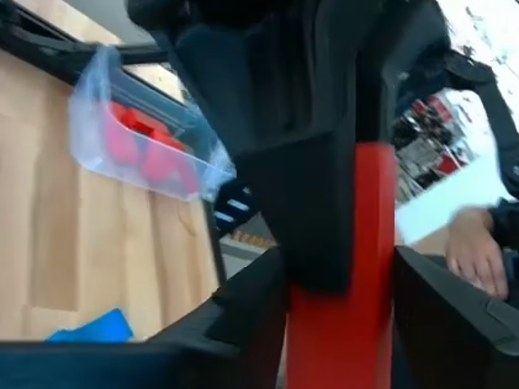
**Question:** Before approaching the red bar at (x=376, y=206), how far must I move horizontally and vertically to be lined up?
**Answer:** 1 centimeter right, 2 centimeters up

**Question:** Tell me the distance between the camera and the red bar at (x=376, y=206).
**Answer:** 9 centimeters

